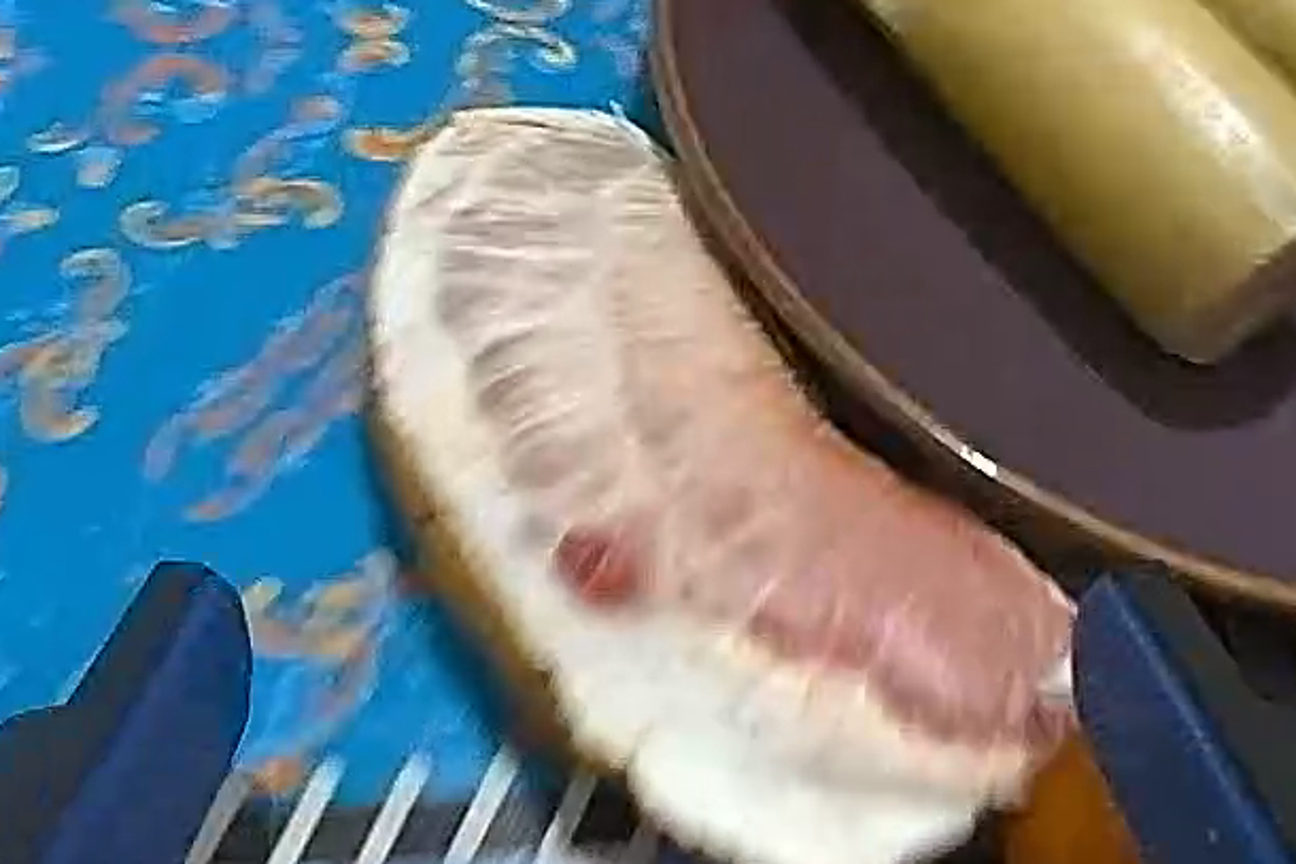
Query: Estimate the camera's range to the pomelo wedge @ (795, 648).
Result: Somewhere near 12.4 centimeters.
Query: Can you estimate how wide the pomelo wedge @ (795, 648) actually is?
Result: Close to 4.6 centimeters.
